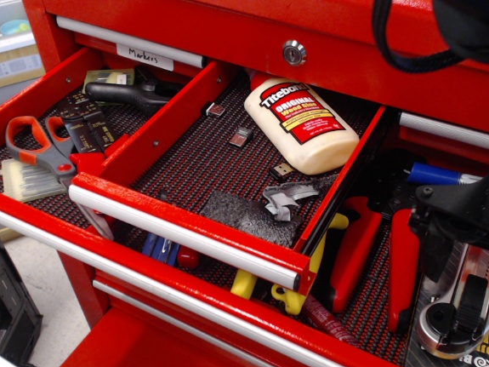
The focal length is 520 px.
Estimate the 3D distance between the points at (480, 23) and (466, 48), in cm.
2.0
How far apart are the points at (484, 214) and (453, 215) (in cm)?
1.6
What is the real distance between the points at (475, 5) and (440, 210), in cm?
16.6
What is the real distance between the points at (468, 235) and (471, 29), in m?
0.171
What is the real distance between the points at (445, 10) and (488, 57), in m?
0.020
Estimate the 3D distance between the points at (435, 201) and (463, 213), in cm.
1.6
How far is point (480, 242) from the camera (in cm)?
29.4
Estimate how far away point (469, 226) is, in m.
0.295
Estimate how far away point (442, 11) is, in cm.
15.4
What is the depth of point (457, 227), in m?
0.295
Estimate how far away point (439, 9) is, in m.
0.155
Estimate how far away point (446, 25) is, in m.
0.153
